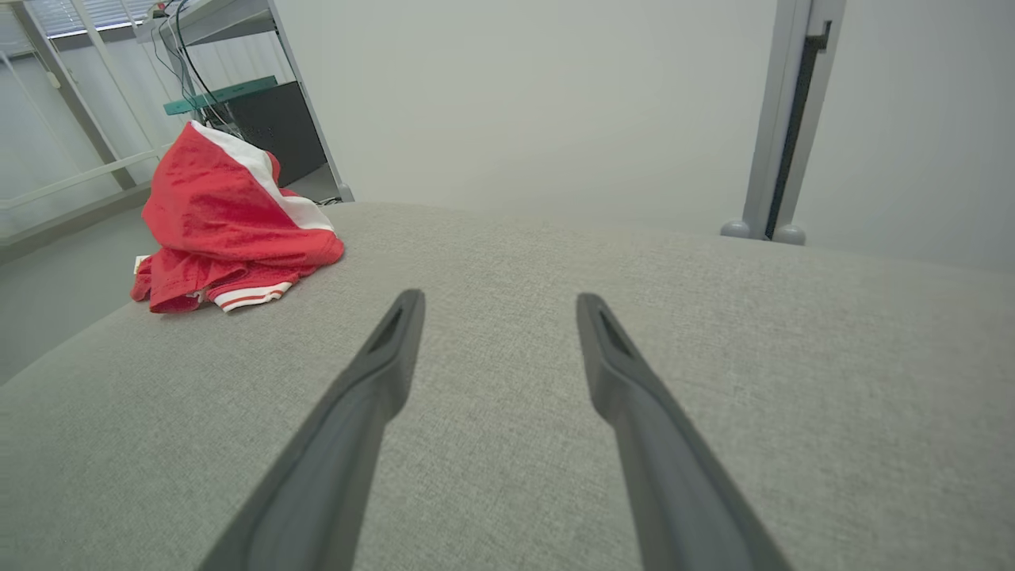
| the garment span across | 170 millimetres |
